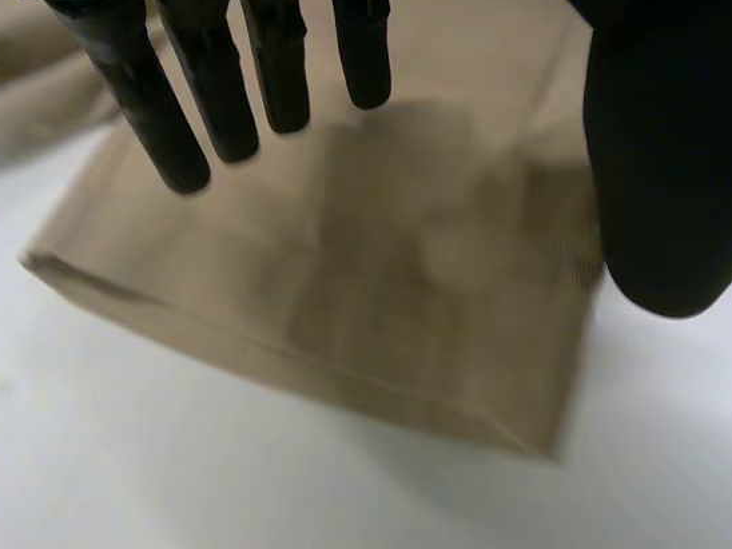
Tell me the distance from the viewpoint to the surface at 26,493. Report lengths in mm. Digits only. 211
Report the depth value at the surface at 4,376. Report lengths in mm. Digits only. 245
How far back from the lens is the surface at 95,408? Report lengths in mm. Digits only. 221
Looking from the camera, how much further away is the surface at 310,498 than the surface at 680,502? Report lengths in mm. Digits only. 28
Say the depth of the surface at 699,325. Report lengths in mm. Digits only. 174
